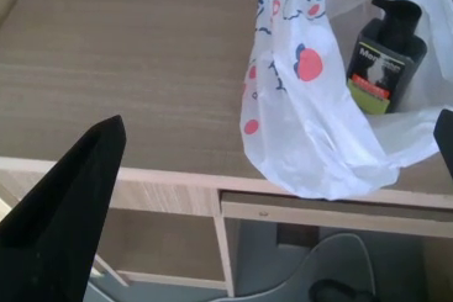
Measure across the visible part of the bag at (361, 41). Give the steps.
Physical size ≈ 24.3 cm
Endpoints: (244, 90), (452, 4)
Size in the image = √((452 - 244)² + (90 - 4)²) = 225 px
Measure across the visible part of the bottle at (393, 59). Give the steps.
Physical size ≈ 6.1 cm
Endpoints: (356, 44), (416, 68)
Size in the image = √((416 - 356)² + (68 - 44)²) = 65 px
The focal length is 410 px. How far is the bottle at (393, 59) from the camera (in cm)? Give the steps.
Distance = focal length × physical size / size in the image = 410 × 6.1 / 65 = 38.5 cm
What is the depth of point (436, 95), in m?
0.441
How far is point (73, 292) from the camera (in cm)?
9.7
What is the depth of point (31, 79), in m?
0.496
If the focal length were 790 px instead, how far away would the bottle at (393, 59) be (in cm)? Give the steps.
Distance = focal length × physical size / size in the image = 790 × 6.1 / 65 = 74.1 cm
